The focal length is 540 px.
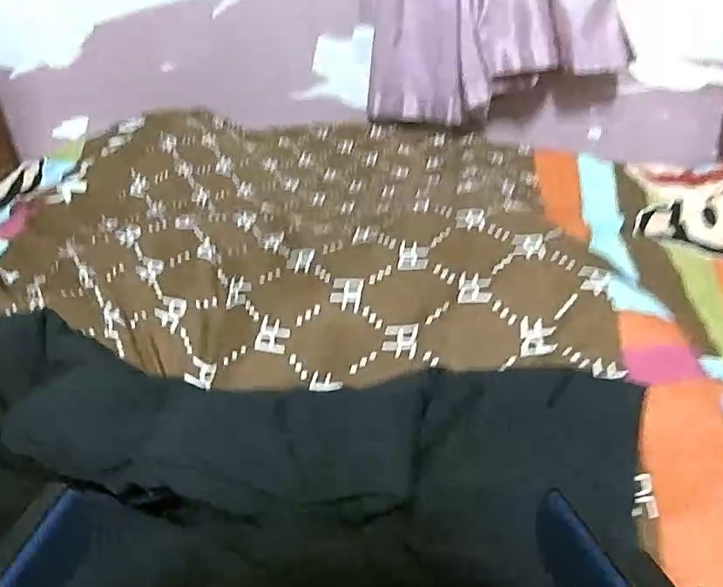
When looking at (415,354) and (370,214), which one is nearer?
(415,354)

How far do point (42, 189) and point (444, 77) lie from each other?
0.756m

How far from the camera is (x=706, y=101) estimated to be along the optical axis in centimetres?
88.2

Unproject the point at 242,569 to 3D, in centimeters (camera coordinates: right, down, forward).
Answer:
(-4.8, 11.4, 19.6)

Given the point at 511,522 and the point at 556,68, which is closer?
the point at 511,522

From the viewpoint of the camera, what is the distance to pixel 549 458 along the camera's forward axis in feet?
0.829

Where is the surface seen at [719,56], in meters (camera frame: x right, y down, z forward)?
(0.736, -0.494, 0.829)

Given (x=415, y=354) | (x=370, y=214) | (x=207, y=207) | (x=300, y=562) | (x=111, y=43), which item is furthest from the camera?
(x=111, y=43)

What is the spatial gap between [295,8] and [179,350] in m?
0.821

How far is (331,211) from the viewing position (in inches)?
25.91

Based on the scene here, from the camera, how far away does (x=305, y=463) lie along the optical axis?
0.279 m

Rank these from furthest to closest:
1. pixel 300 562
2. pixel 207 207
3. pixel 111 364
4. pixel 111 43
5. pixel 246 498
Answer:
pixel 111 43, pixel 207 207, pixel 111 364, pixel 246 498, pixel 300 562

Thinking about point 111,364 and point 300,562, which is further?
point 111,364

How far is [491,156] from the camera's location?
31.64 inches

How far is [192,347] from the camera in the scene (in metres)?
0.426

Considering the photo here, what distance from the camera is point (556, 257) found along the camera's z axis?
0.441 m

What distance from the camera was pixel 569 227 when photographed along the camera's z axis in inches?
26.75

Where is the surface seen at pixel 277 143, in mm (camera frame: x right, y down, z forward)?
(-143, -264, 902)

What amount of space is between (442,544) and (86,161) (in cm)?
86.8

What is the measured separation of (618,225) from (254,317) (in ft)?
1.774

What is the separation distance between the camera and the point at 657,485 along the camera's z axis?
26.0 centimetres

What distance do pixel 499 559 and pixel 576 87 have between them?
0.963 m

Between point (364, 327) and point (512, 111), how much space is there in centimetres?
74.1
